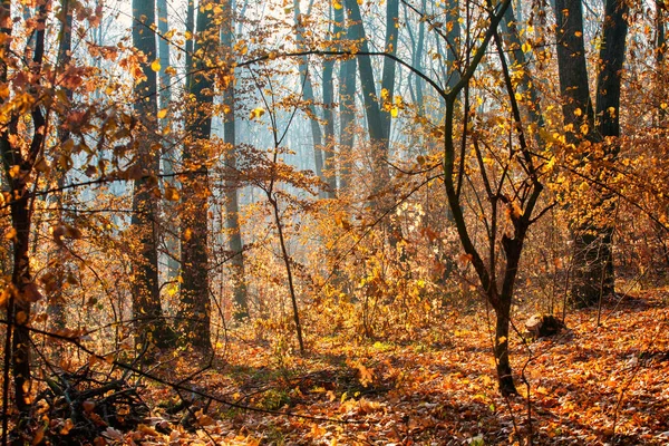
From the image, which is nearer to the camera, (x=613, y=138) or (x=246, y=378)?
(x=613, y=138)

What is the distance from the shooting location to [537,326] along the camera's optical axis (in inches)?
324

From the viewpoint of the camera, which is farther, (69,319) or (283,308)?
(69,319)

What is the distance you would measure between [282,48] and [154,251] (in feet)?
14.9

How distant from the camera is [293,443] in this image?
5.30m

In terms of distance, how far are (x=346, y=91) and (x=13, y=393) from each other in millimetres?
24090

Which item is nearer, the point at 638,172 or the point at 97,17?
the point at 97,17

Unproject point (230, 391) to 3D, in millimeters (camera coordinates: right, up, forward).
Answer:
(-1347, -2183, 7871)

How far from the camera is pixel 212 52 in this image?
8.60 m

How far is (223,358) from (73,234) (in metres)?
7.52

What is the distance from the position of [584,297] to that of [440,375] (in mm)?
3367

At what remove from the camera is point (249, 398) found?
23.0ft

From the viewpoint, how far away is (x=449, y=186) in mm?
4750

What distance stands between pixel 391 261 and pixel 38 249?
529 centimetres

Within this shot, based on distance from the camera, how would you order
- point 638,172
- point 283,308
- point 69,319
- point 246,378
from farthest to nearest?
point 69,319
point 283,308
point 246,378
point 638,172

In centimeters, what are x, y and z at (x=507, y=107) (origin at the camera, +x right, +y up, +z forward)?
(146, 97, 513)

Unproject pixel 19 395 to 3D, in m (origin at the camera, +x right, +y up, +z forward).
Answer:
(-2.04, -1.11, 3.94)

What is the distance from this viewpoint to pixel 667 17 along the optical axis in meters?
6.01

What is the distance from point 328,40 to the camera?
9.49 metres

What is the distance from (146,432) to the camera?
3.65m

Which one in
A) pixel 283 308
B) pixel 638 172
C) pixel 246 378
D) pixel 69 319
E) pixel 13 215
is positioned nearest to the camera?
pixel 13 215

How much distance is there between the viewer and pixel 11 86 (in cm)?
282

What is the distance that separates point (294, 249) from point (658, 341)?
2238 cm
